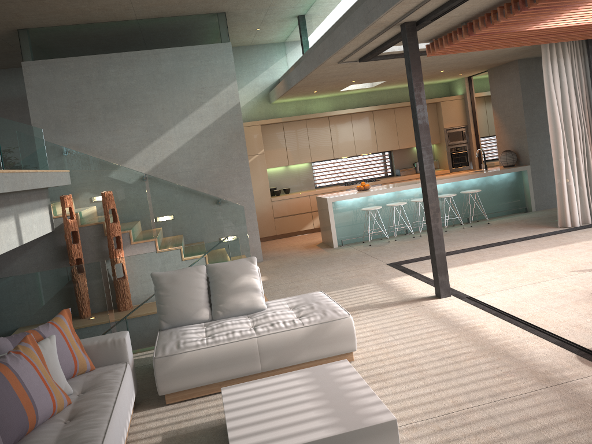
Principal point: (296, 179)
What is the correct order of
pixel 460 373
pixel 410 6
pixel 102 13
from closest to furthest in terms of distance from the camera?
pixel 460 373 < pixel 410 6 < pixel 102 13

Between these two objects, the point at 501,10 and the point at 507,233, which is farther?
the point at 507,233

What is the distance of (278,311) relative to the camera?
178 inches

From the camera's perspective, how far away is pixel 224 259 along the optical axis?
5275 mm

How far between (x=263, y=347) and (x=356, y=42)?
3.70m

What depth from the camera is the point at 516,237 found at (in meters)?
7.90

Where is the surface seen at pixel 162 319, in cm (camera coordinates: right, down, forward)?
(-116, 122, 443)

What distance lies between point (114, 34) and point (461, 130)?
774cm

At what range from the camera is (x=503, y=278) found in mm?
5940

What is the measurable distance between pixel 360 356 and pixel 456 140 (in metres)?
8.51

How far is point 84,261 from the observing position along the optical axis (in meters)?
6.91

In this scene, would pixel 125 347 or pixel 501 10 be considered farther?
pixel 501 10

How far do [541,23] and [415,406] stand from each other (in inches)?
168

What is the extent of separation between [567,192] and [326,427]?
22.3 feet

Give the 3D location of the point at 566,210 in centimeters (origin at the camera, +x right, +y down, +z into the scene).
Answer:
(425, 49, 803)

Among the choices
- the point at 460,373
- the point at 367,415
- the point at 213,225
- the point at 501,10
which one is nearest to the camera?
the point at 367,415

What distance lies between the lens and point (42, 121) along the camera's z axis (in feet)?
26.5

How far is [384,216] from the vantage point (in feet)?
31.1

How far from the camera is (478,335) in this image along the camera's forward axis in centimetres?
436

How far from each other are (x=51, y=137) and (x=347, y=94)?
6376mm

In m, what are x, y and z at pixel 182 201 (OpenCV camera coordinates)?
(-1.61, 0.32, 7.25)

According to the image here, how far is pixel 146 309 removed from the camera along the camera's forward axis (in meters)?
5.12
